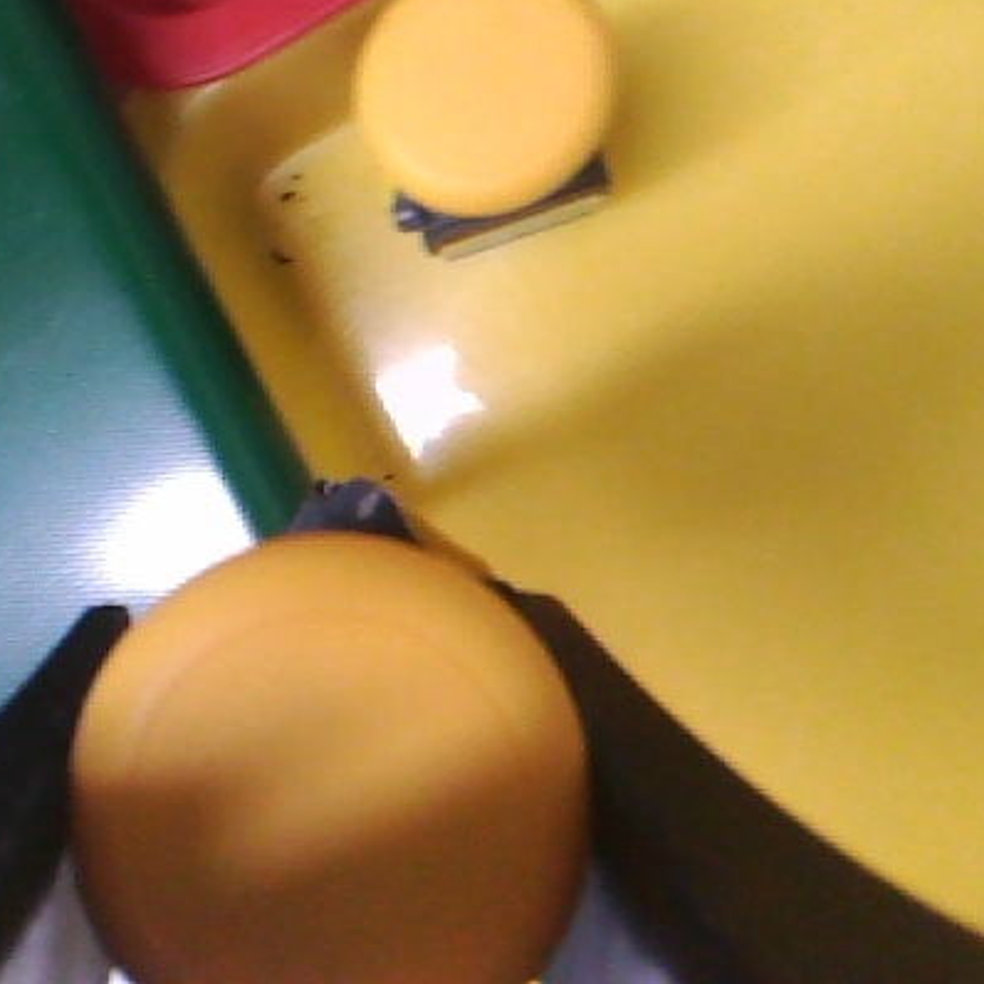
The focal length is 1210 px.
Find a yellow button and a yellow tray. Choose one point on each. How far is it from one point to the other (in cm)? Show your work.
Yellow button: pixel (485, 67), depth ≈ 18.2 cm
Yellow tray: pixel (777, 409), depth ≈ 24.6 cm
Offset across the image ≈ 8.6 cm
Depth offset = 24.6 - 18.2 = 6.4 cm
Distance = √(offset across the image² + depth offset²) = √(8.6² + 6.4²) = 10.7 cm
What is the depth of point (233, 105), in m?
0.241
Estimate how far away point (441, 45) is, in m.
0.183
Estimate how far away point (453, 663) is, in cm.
8.5
